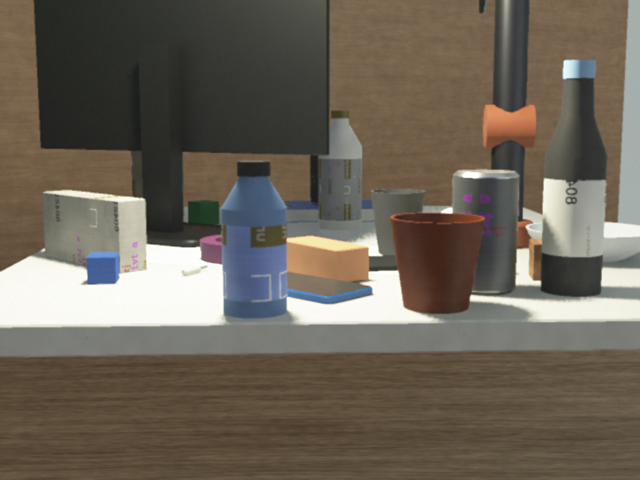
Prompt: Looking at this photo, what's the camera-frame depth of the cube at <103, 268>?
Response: Around 90.6 cm

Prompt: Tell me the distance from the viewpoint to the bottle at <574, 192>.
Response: Around 83.0 cm

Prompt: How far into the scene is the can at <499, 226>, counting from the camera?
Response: Around 83.7 cm

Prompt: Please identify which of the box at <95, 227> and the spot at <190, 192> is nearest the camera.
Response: The box at <95, 227>

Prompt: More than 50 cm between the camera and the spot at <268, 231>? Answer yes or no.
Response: Yes

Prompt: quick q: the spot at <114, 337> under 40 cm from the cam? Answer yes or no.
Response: No

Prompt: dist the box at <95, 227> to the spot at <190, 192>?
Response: Around 309.5 cm

